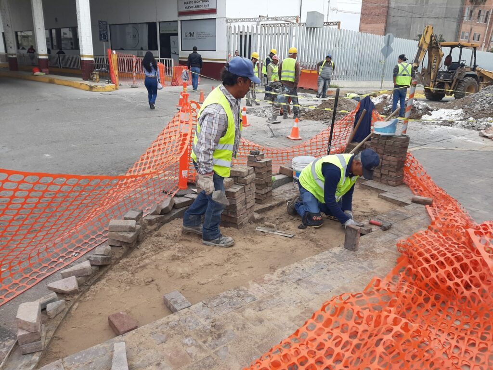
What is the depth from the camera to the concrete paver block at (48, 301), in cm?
310.4
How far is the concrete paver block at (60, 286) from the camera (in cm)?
327.9
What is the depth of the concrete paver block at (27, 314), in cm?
262.9
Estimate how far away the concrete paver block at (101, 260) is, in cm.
364.6
